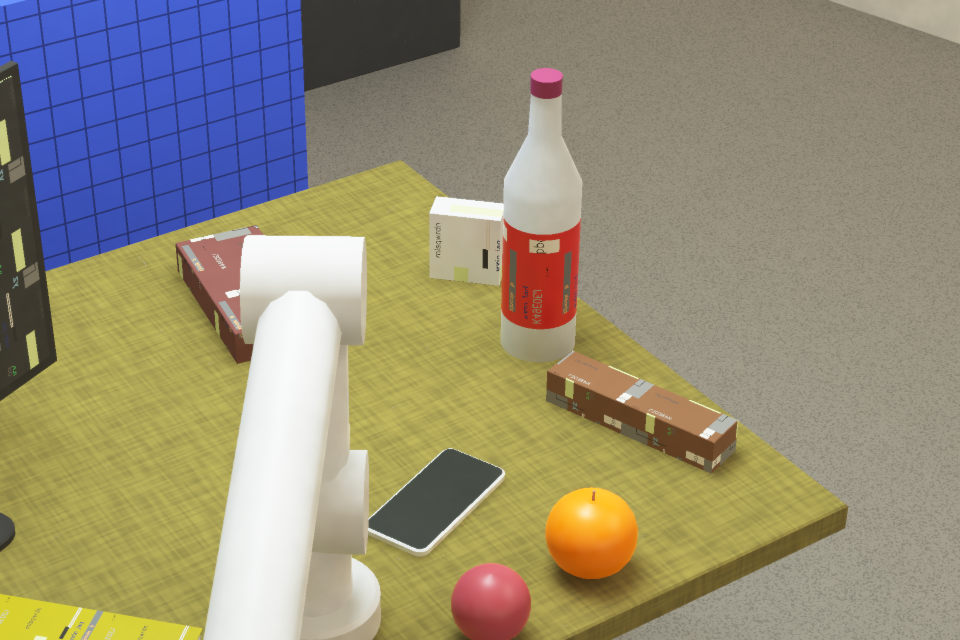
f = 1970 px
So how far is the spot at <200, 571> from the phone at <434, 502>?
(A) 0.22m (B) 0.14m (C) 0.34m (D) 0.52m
(A)
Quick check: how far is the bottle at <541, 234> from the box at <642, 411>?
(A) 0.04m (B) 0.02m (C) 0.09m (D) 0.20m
(D)
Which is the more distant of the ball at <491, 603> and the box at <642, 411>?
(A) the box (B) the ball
(A)
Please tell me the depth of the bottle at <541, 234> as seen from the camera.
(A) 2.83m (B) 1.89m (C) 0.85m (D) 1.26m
(B)
